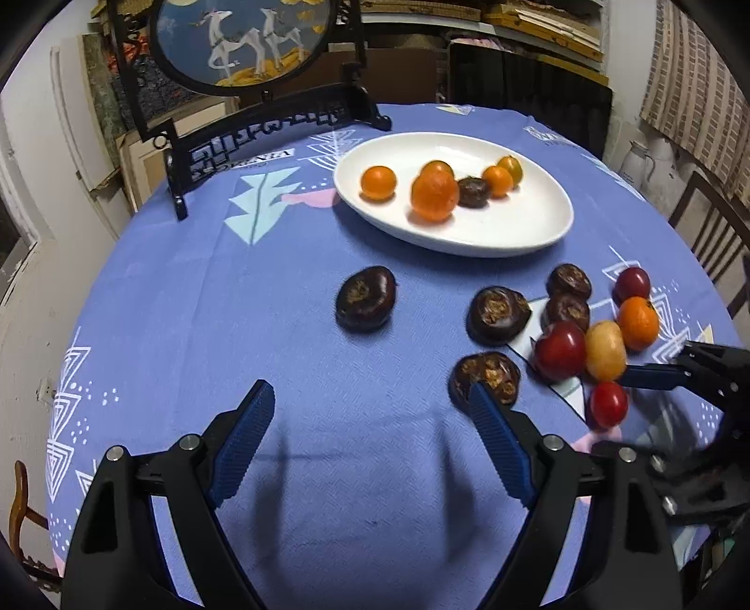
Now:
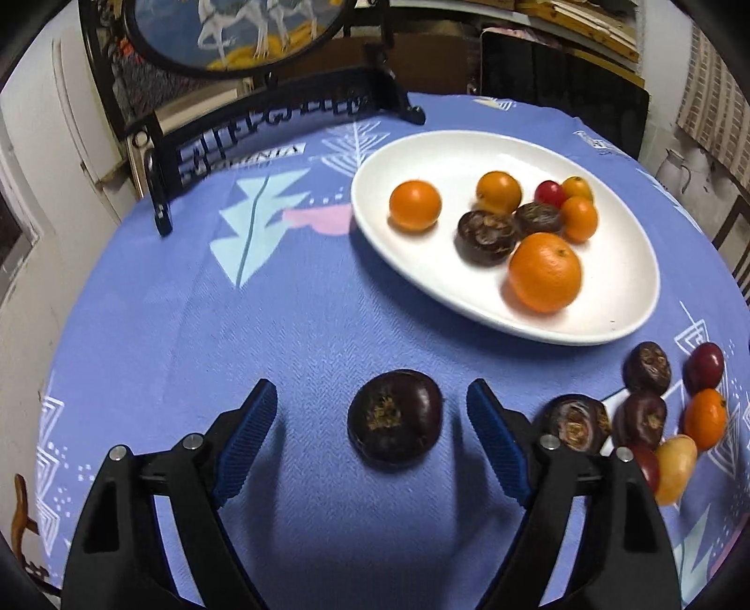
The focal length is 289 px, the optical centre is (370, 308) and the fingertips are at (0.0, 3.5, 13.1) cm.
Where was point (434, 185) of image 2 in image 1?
[392, 169]
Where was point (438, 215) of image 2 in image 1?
[395, 188]
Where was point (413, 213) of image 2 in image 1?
[377, 187]
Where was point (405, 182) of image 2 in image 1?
[371, 167]
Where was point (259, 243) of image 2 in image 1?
[266, 216]
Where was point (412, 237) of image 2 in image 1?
[377, 203]
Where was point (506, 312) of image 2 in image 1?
[441, 236]
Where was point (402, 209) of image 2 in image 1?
[369, 184]
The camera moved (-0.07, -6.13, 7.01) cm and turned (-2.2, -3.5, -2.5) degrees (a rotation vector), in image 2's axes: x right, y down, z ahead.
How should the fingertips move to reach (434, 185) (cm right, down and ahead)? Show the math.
Match in image 1: (392, 169)
Lens distortion: too large to triangulate
Depth ≈ 23.6 cm
Right of the camera ≈ 5.7 cm
Down from the camera ≈ -11.0 cm
From the fingertips = (right, down, depth) − fingertips = (5.7, -11.0, 23.6) − (0.0, 3.5, 13.1) = (5.7, -14.5, 10.5) cm
Between the fingers? no
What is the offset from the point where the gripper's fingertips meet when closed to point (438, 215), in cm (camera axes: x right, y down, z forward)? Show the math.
Match in image 1: (395, 188)
Lens distortion: too large to triangulate
Depth ≈ 18.8 cm
Right of the camera ≈ 4.7 cm
Down from the camera ≈ -6.4 cm
From the fingertips = (right, down, depth) − fingertips = (4.7, -6.4, 18.8) − (0.0, 3.5, 13.1) = (4.7, -9.9, 5.7) cm
Between the fingers? no
